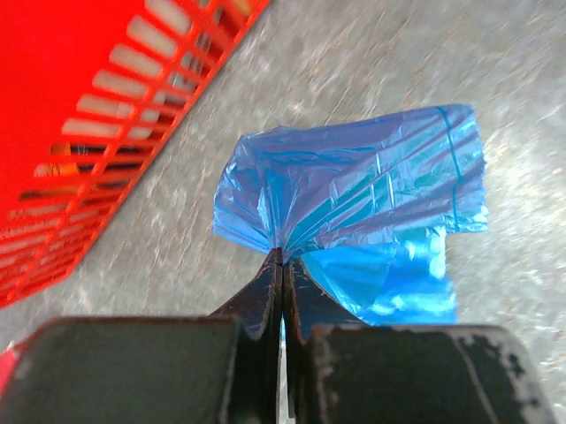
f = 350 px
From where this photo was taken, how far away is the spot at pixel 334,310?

85 millimeters

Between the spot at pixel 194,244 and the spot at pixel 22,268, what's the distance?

117 millimeters

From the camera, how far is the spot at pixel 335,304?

89 millimeters

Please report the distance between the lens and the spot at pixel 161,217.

288 millimeters

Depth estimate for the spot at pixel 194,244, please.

282 millimeters

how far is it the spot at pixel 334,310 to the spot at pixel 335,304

4 millimeters

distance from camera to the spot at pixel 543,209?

214 millimeters

